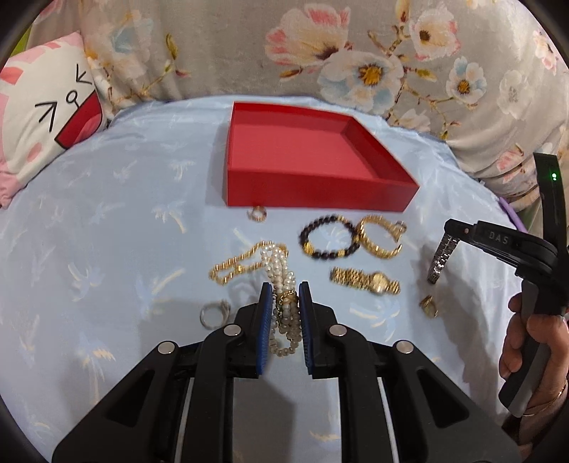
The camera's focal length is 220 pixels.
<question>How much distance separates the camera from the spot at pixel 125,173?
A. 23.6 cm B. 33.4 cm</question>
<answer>A</answer>
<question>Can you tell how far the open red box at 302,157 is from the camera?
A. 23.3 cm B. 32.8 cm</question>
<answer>B</answer>
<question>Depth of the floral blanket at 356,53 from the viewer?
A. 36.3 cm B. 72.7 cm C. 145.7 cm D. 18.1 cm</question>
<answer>A</answer>
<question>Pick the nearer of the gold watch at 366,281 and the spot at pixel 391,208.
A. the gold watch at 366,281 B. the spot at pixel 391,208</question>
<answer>A</answer>
